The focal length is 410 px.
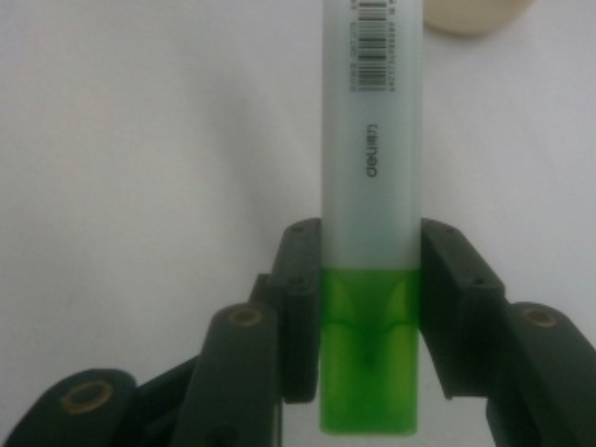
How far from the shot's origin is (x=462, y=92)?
0.198 metres

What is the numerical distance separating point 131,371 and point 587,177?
23.5cm

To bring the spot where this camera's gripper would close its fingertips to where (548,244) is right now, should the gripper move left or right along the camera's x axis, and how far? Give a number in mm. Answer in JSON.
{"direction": "right", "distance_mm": 106}

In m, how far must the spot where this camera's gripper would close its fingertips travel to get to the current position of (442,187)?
0.091

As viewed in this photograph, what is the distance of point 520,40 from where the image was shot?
0.215 metres

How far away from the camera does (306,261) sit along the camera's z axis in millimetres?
80

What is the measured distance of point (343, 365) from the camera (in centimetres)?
8.1

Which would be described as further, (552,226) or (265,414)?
(552,226)

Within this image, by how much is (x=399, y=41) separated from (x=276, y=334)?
0.201 feet

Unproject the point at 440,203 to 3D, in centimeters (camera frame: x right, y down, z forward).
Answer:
(6.6, -0.9, 18.1)

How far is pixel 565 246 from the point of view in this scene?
0.193m

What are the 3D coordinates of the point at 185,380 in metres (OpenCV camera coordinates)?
(-0.018, 0.026, 0.067)

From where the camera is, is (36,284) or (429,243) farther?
(36,284)

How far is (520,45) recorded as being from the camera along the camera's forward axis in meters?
0.214

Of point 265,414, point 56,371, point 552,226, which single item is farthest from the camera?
point 552,226

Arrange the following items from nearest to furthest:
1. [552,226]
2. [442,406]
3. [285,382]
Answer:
[285,382]
[442,406]
[552,226]

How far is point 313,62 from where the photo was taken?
0.182 meters

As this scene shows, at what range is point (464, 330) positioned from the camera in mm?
69

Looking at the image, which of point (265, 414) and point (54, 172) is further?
point (54, 172)

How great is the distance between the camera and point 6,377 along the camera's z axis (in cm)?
13.4

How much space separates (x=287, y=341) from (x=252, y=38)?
14.8 cm

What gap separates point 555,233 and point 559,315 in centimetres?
15.5

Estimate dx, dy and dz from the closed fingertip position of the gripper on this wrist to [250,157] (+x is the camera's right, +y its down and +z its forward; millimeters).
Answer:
(-37, -35, 55)

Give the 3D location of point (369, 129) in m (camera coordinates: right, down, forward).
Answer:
(0.014, -0.019, 0.080)

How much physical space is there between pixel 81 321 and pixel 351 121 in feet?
0.380

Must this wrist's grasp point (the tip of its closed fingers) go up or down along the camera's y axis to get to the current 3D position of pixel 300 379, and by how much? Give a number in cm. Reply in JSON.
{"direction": "down", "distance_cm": 1.9}

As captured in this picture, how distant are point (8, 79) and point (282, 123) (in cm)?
9.9
